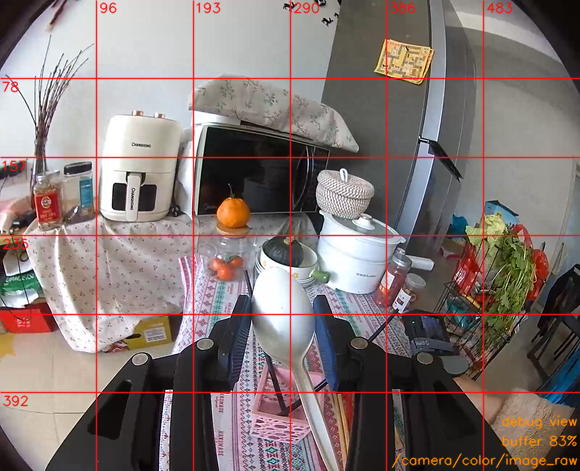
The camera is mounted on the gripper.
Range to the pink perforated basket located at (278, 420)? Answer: 18 cm.
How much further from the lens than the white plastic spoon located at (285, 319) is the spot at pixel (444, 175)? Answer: 66 cm.
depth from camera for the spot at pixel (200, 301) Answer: 45 cm.
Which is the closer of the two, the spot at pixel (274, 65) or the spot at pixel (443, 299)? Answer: The spot at pixel (443, 299).
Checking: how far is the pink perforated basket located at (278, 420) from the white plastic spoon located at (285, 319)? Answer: 16 cm.
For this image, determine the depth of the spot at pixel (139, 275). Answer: 57 cm.
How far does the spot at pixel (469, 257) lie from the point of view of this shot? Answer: 49 cm.
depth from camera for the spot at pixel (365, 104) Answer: 78 cm.
